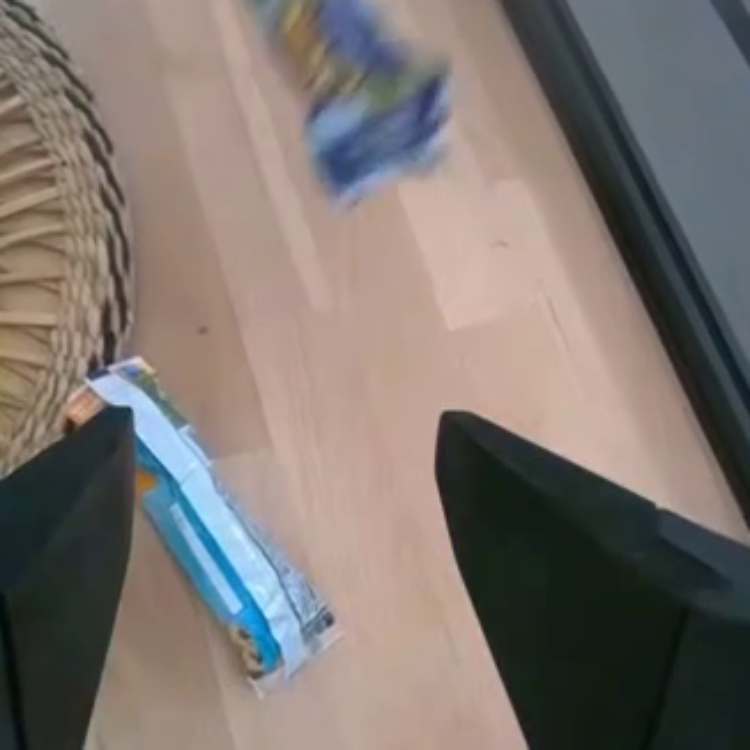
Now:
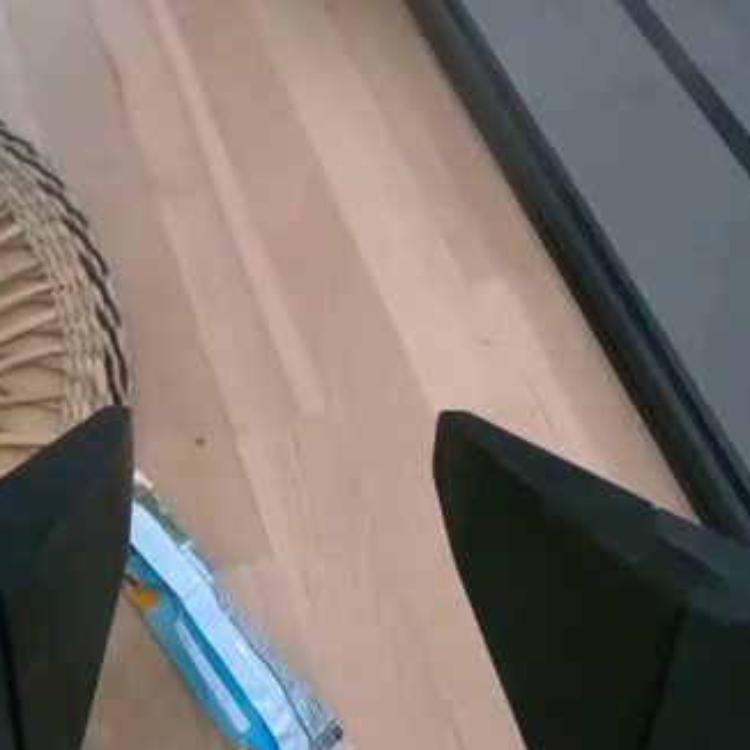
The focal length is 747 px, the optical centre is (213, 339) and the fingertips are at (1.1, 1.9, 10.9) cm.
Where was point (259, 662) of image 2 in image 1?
[254, 547]
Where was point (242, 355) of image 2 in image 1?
[250, 244]
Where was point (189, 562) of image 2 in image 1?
[187, 446]
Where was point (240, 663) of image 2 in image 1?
[235, 547]
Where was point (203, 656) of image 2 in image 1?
[198, 539]
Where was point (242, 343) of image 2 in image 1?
[250, 232]
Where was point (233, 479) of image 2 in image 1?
[236, 369]
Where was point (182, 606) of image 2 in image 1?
[179, 489]
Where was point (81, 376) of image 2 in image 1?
[83, 256]
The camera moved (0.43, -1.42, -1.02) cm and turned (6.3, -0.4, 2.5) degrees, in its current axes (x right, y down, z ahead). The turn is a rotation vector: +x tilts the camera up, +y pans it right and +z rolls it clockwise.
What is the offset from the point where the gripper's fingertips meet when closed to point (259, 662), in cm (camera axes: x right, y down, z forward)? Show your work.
In image 1: (254, 547)
Lens distortion: small, but the parallax is too slight for a reliable depth
Depth ~ 27.7 cm
Right of the camera = (x - centre x) * depth / focal length = (259 - 213) * 27.7 / 747 = 1.7 cm
Down from the camera = (y - centre y) * depth / focal length = (662 - 339) * 27.7 / 747 = 12.0 cm
From the fingertips = (right, down, depth) - fingertips = (1.7, 12.0, 27.7) - (1.1, 1.9, 10.9) = (0.6, 10.1, 16.8) cm
Between the fingers? no
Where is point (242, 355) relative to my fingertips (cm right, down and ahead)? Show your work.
In image 1: (250, 244)
Lens distortion: small
Corrected for the turn = (250, 244) rotated by (-6.3, 0.4, -2.5) degrees = (253, 325)
Disparity in y = 325 - 355 = -30 px
Pixels from centre = 325 - 339 = -14 px
Depth = (focal length * move down - pixels from centre * move ahead) / disparity = (747 * (-1.42) - (-14) * (-1.02)) / (-30) = (-1060.74 - 14.28) / (-30) = -1075.02 / (-30) = 35.8 cm
Right of the camera = (x - centre x) * depth / focal length = (242 - 213) * 35.8 / 747 = 1.4 cm
Down from the camera = (y - centre y) * depth / focal length = (355 - 339) * 35.8 / 747 = 0.8 cm
From the fingertips = (right, down, depth) - fingertips = (1.4, 0.8, 35.8) - (1.1, 1.9, 10.9) = (0.3, -1.1, 24.9) cm
Between the fingers? no
